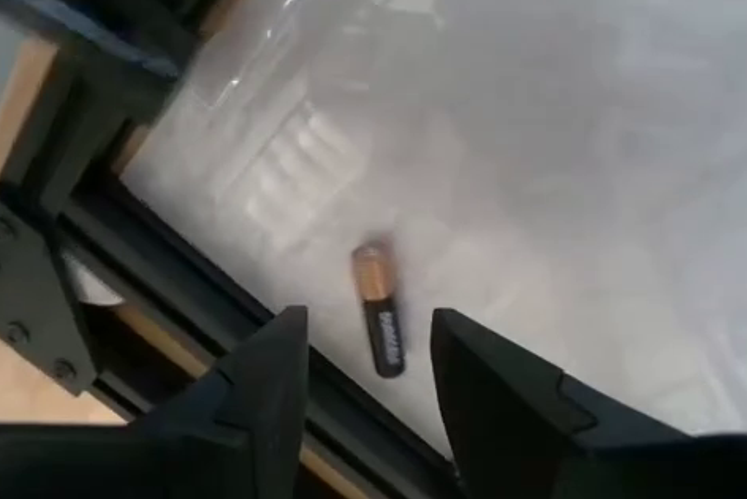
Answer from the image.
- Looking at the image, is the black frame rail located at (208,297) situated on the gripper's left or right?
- left
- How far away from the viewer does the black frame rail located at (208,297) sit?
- 0.154 meters
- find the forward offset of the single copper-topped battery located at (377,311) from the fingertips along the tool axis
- 0.036 meters
